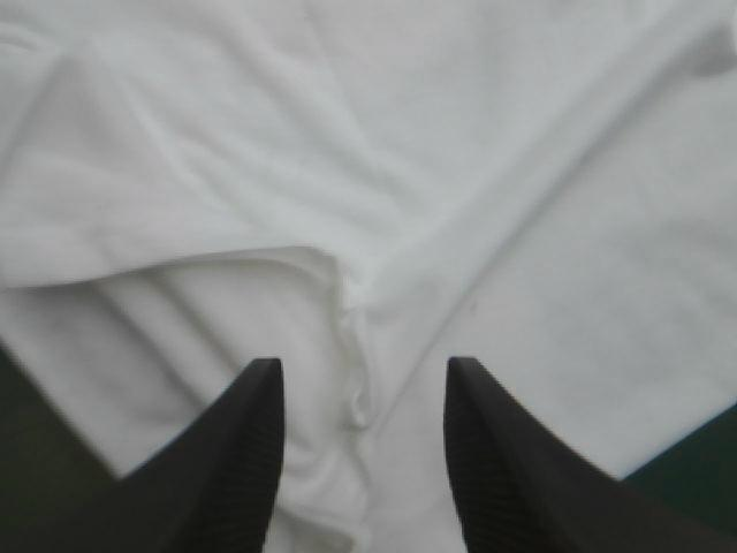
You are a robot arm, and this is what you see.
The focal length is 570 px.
<question>From the fingertips, how far forward (along the gripper axis) is the T-shirt at pixel [357, 311], in meters? Roughly is fine. Digits only.</question>
<answer>0.11</answer>
